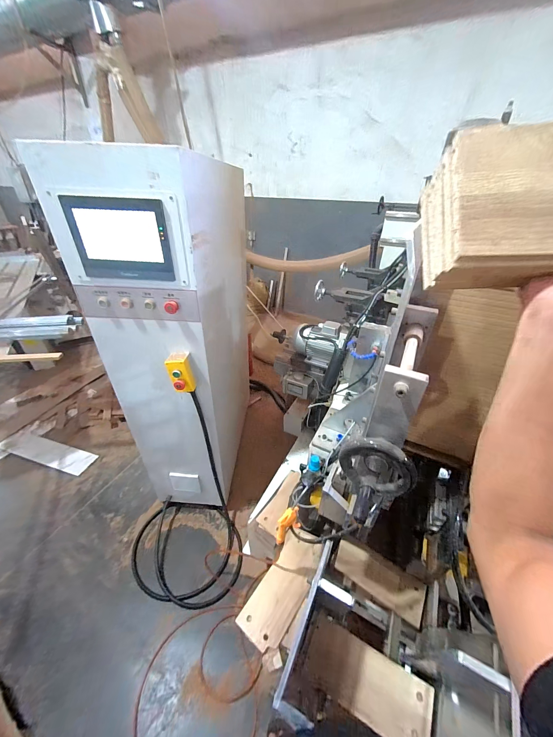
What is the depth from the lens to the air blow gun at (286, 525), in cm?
71.3
